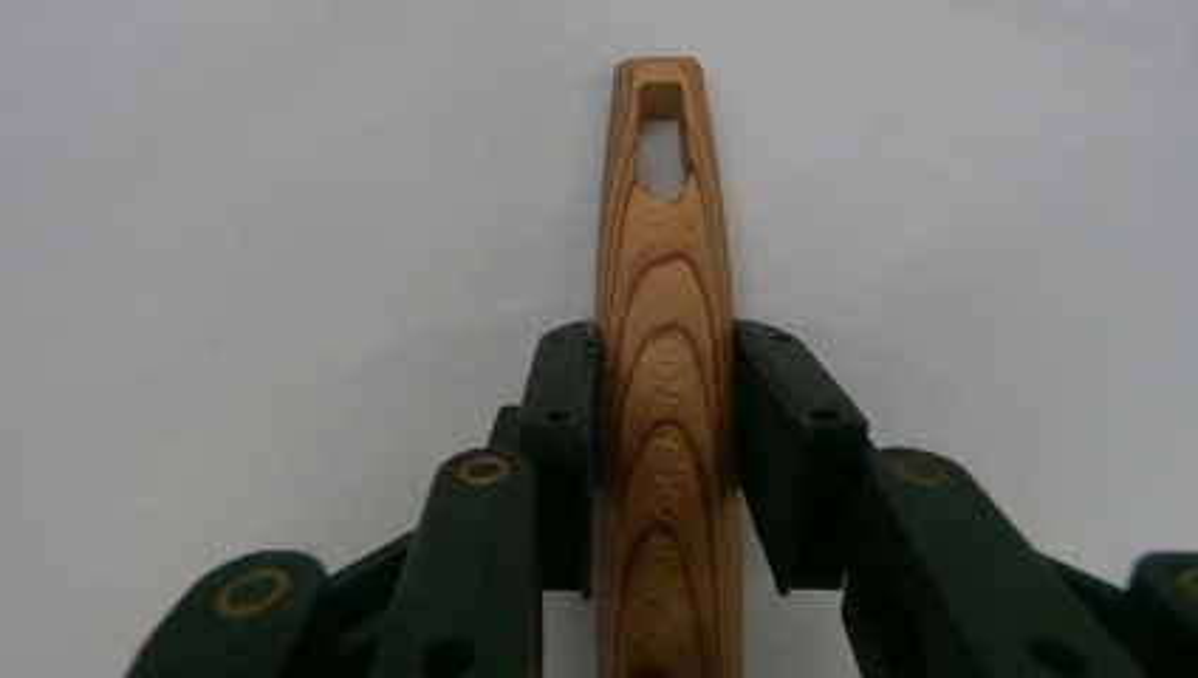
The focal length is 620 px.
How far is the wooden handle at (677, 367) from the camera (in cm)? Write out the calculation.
Actual size ≈ 1.9 cm
Edge pixels: (603, 367), (733, 367)
Apparent size = 733 - 603 = 130 px
Depth = focal length × actual size / apparent size = 620 × 1.9 / 130 = 9.1 cm
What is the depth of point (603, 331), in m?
0.090
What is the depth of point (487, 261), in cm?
11.5
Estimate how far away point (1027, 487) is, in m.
0.110
